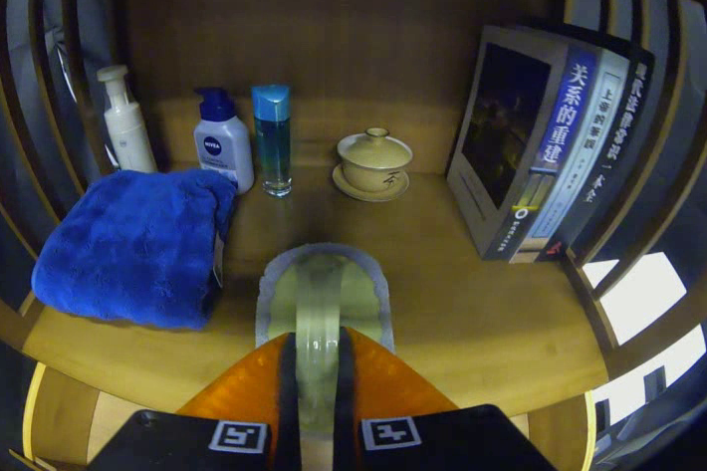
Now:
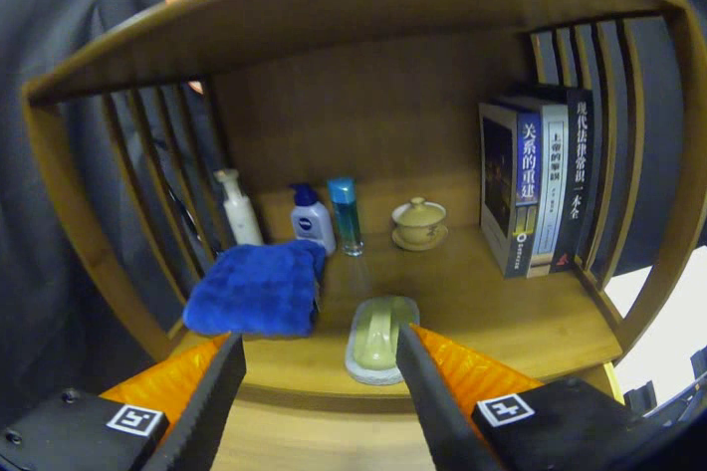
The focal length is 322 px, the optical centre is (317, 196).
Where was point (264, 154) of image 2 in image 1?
[171, 46]
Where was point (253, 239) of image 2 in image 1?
[140, 162]
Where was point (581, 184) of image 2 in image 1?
[610, 162]
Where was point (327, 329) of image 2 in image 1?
[230, 319]
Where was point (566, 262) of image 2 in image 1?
[557, 251]
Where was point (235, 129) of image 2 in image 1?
[142, 18]
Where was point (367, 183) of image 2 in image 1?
[309, 99]
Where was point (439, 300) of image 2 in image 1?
[390, 279]
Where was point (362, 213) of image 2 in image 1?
[296, 137]
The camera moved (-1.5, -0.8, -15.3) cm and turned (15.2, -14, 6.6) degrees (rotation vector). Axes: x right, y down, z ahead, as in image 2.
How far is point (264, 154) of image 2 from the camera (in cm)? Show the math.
Match in image 1: (171, 46)
Lens distortion: too large to triangulate
Depth ≈ 57.8 cm
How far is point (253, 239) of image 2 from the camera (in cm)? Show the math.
Match in image 1: (140, 162)
Lens distortion: too large to triangulate
Depth ≈ 54.7 cm
